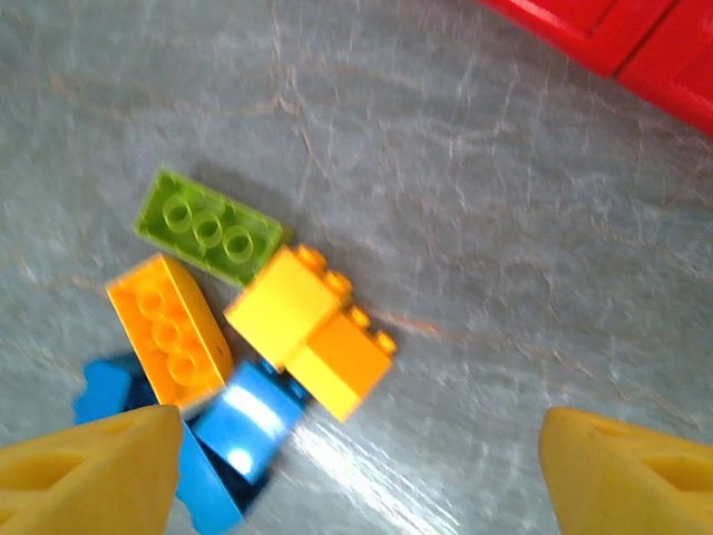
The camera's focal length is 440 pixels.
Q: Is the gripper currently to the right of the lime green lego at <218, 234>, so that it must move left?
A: yes
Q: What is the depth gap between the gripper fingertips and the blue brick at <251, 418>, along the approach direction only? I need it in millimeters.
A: 61 millimeters
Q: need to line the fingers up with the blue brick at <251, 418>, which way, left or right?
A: left
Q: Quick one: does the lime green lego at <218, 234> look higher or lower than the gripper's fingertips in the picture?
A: higher
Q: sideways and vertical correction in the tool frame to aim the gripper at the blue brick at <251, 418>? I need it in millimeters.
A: left by 45 millimeters and down by 60 millimeters
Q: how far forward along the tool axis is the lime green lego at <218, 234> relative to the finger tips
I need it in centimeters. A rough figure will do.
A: 11 centimeters
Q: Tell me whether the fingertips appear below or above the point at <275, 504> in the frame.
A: above
